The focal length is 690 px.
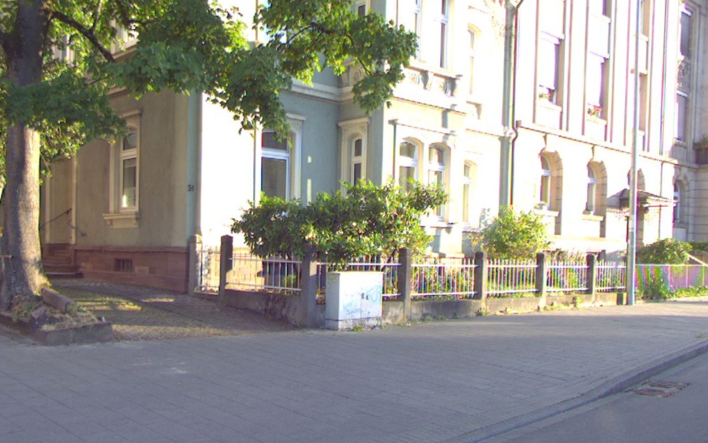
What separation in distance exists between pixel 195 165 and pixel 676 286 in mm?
16308

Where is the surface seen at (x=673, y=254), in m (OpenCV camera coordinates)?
(10.42, 1.14, 25.34)

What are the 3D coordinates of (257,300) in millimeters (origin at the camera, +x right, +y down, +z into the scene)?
(-1781, 1390, 12569)

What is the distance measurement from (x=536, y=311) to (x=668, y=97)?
797 inches

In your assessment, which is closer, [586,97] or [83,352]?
[83,352]

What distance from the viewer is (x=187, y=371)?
7363 mm

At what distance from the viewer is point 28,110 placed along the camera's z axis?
27.0 ft

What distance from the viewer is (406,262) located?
536 inches

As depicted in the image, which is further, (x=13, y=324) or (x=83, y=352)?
(x=13, y=324)

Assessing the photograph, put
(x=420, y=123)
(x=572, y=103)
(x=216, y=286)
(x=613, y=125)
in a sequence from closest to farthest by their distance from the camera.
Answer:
(x=216, y=286) < (x=420, y=123) < (x=572, y=103) < (x=613, y=125)

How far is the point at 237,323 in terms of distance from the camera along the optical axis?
11.3 m

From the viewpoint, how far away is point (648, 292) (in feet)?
72.5

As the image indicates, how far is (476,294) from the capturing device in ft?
51.5

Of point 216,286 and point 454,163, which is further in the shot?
point 454,163

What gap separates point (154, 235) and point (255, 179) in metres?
2.58

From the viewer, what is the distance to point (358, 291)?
12.1 meters

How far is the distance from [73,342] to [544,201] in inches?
785

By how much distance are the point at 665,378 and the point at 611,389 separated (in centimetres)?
149

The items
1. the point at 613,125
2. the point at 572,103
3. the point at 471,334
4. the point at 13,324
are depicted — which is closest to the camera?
the point at 13,324

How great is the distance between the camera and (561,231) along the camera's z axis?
1023 inches

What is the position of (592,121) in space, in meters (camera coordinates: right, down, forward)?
(8.55, -3.48, 27.76)

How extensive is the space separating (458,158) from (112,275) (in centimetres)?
950

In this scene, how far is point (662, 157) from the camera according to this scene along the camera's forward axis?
3245 cm
